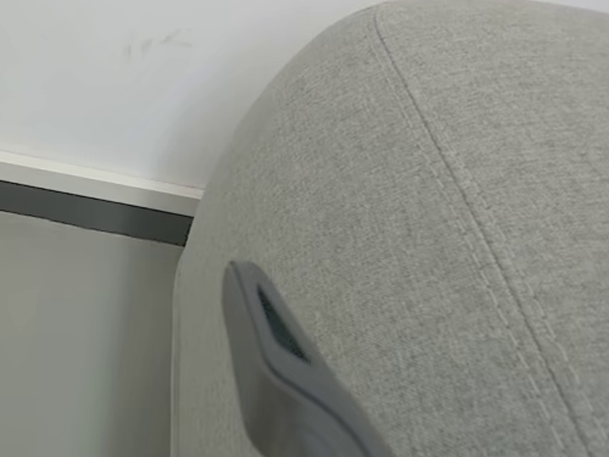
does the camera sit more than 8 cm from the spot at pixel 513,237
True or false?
true
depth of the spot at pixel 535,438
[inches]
~5.9 in
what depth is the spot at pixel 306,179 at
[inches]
~9.8 in
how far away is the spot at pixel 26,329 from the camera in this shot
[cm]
~44.8 cm
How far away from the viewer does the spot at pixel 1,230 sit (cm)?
~50.6 cm
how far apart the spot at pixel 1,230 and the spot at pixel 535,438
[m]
~0.485 m
